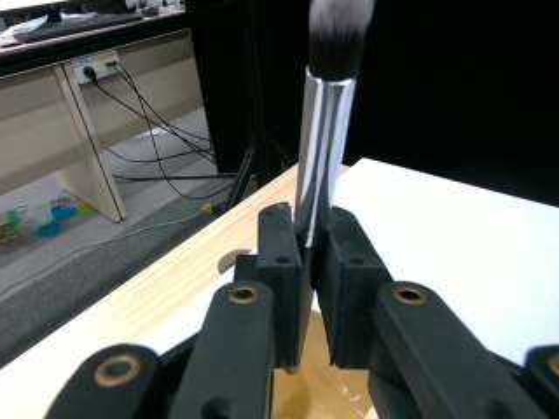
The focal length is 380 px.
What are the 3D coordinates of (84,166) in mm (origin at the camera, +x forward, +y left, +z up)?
(1559, 811, 178)

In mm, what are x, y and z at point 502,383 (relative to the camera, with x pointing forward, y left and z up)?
(49, -29, -23)

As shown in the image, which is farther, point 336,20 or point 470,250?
point 470,250

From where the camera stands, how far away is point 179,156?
2.110 meters

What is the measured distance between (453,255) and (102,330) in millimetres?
346

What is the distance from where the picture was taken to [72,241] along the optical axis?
5.170 feet

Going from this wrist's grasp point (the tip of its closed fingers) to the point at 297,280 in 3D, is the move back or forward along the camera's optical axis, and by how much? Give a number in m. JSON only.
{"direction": "back", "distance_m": 0.035}

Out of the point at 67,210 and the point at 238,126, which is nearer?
the point at 238,126

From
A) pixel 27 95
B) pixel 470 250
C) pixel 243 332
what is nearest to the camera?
pixel 243 332

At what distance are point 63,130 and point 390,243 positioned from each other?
1357mm

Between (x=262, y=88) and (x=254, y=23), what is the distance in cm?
20.3

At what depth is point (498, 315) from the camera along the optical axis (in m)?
0.311

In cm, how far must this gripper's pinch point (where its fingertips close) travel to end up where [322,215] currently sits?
2.6

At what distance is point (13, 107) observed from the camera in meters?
1.216

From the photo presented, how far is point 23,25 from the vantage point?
1.476 meters

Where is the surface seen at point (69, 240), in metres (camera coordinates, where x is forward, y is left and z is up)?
(1.584, 0.893, -0.130)

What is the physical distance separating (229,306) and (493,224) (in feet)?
1.351

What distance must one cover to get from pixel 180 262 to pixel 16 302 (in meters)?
1.224

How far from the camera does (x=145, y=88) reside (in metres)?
1.514

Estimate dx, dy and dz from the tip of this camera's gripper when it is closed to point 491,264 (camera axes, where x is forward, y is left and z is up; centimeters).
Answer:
(24.3, -19.1, -4.4)

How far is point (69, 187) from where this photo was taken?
1.832 m

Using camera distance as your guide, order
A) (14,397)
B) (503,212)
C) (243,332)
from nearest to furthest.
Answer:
1. (243,332)
2. (14,397)
3. (503,212)

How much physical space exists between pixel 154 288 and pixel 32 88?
3.889 ft

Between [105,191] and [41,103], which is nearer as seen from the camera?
[41,103]

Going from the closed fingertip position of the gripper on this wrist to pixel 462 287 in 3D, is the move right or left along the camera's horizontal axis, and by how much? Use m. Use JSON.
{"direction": "right", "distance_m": 0.154}

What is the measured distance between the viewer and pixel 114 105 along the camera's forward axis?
4.751ft

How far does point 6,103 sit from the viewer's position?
1198 mm
